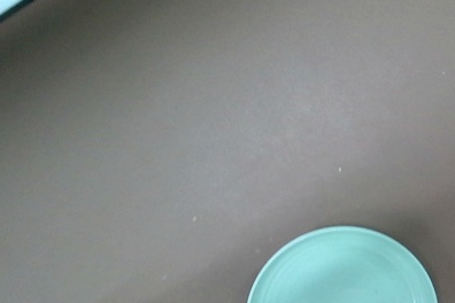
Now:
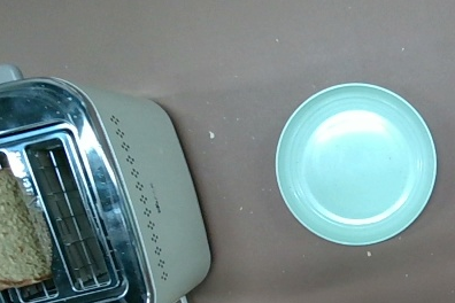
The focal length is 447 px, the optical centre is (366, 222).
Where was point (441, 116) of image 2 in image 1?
[412, 222]
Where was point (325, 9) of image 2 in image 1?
[235, 162]
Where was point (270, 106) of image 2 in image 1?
[218, 292]
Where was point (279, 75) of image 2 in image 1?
[214, 254]
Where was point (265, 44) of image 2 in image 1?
[183, 228]
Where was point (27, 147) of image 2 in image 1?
out of view
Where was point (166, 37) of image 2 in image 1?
[63, 268]
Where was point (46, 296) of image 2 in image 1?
out of view
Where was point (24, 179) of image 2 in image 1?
out of view
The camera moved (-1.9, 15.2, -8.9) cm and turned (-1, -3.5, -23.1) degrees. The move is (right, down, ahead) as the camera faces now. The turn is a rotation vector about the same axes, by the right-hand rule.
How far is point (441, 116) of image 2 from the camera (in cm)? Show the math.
Same point in image 1: (412, 222)
Lens distortion: small
Corrected for the turn = (412, 222) rotated by (1, 3.5, 23.1) degrees = (437, 238)
Disparity in y = 238 − 116 = 122 px
Pixels from centre = 238 − 222 = 16 px
Depth = (focal length × move down − pixels from centre × move ahead) / disparity = (447 × 15.2 − 16 × (-8.9)) / 122 = (6794.4 − (-142.4)) / 122 = 6936.8 / 122 = 56.9 cm
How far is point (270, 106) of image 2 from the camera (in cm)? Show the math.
Same point in image 1: (218, 292)
Lens distortion: small
Corrected for the turn = (218, 292) rotated by (1, 3.5, 23.1) degrees = (234, 226)
Disparity in y = 226 − 106 = 120 px
Pixels from centre = 226 − 222 = 4 px
Depth = (focal length × move down − pixels from centre × move ahead) / disparity = (447 × 15.2 − 4 × (-8.9)) / 120 = (6794.4 − (-35.6)) / 120 = 6830 / 120 = 56.9 cm
